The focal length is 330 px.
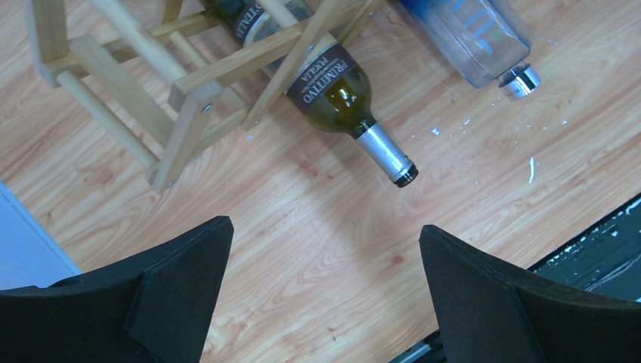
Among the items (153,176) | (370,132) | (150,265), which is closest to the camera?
(150,265)

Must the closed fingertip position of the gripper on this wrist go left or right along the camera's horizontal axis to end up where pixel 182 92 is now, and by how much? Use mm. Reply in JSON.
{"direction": "left", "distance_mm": 73}

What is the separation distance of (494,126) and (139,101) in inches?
15.42

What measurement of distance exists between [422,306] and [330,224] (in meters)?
0.170

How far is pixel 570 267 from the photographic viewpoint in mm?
435

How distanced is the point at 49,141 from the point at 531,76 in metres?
0.558

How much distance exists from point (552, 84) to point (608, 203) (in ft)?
0.576

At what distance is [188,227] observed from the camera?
42.1 cm

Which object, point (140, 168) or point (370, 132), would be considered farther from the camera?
point (140, 168)

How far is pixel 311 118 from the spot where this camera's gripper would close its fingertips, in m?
0.182

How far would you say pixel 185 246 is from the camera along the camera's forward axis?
103 millimetres

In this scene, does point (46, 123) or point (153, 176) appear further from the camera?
point (46, 123)

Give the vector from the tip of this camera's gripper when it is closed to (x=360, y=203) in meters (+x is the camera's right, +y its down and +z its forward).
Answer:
(0.044, 0.006, 0.271)

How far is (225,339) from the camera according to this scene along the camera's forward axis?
0.442m

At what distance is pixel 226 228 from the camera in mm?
144

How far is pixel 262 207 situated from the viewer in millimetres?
419

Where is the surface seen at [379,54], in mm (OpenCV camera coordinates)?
(64, -159, 397)

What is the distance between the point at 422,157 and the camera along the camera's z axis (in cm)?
41.4

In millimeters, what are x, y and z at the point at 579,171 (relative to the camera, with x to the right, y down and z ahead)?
(329, -18, 419)

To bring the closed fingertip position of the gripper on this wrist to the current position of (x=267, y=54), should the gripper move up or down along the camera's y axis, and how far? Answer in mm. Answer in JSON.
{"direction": "up", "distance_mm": 104}

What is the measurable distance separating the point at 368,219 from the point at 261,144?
0.549 ft

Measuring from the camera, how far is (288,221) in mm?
422

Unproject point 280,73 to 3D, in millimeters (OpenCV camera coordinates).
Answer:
(-36, -89, 260)

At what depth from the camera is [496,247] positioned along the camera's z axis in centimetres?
43.1

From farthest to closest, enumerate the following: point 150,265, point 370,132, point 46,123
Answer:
point 46,123 → point 370,132 → point 150,265

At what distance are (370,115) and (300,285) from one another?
0.245 metres
